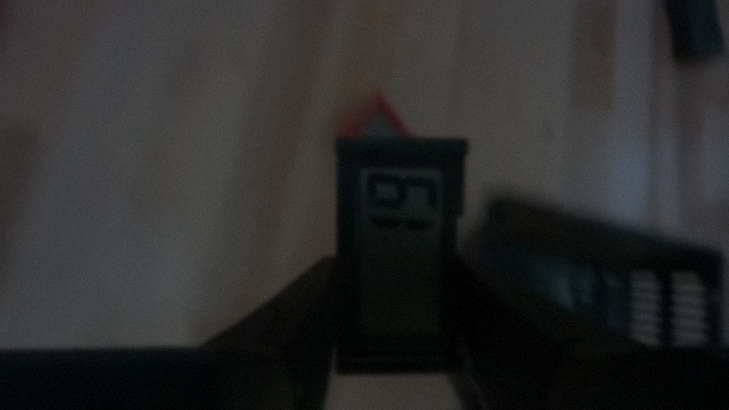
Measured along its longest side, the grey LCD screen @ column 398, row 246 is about 4.5cm.
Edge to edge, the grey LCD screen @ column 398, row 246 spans 2.1cm.
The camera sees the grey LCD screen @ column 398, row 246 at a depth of 9.9cm.
